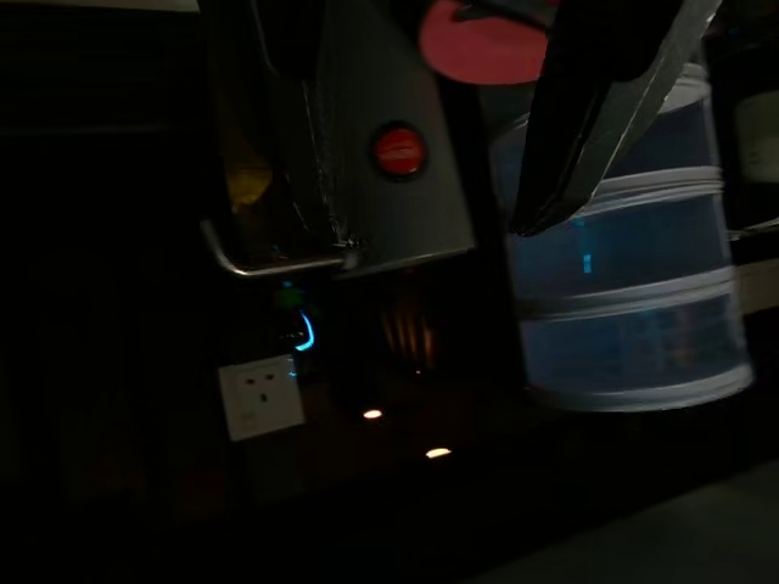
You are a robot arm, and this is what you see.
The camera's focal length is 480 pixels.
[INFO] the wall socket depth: 53 cm
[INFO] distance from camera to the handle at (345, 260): 38 cm
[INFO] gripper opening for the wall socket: 8 cm
